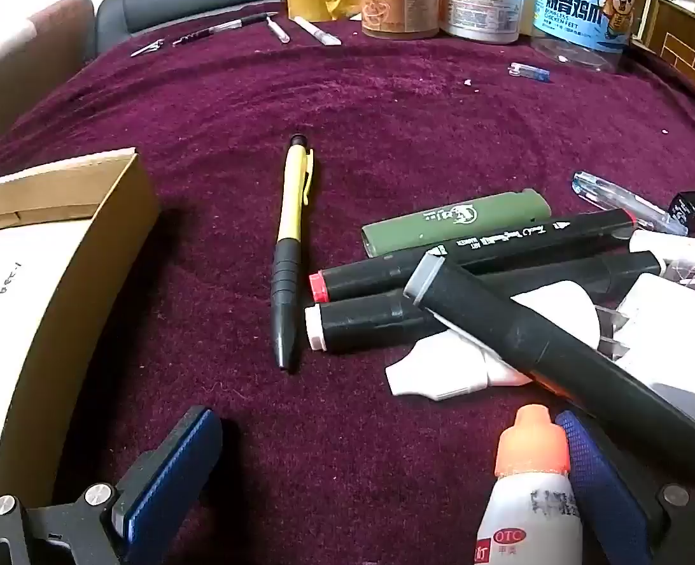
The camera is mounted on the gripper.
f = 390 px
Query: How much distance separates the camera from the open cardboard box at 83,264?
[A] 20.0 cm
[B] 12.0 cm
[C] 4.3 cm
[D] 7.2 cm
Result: B
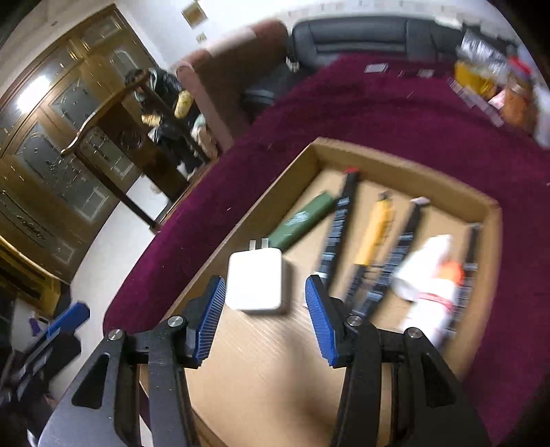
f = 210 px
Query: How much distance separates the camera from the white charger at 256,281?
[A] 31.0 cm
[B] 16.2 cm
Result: B
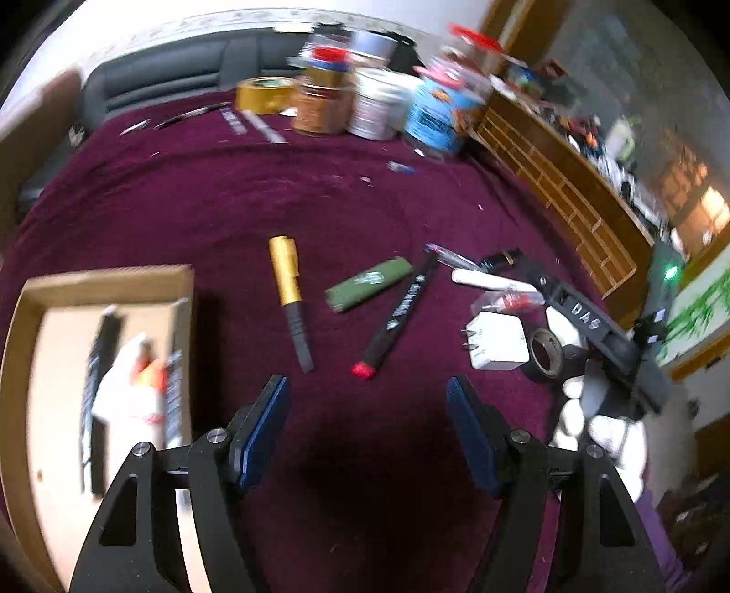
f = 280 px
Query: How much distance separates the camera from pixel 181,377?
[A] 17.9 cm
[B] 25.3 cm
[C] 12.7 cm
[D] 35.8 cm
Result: C
